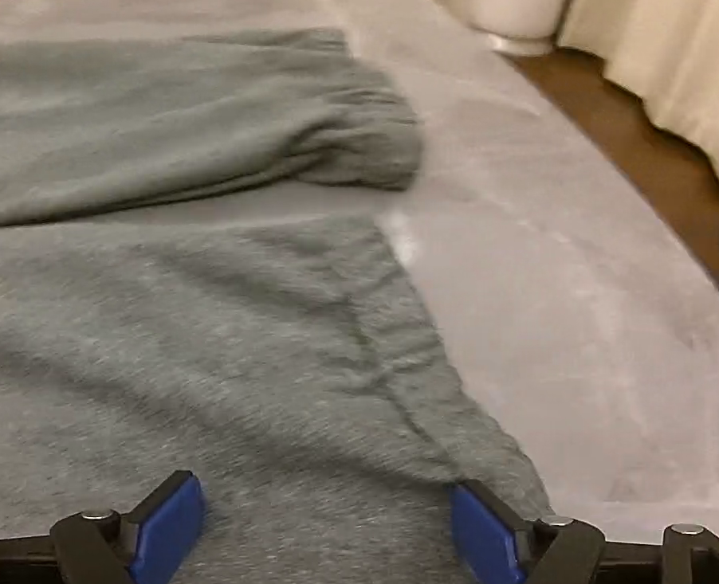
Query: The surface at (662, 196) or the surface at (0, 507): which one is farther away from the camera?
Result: surface at (662, 196)
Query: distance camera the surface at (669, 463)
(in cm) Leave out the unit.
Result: 18.1
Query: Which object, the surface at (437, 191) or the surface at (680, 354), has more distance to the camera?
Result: surface at (437, 191)
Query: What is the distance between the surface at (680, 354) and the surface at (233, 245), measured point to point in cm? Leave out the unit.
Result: 17.8
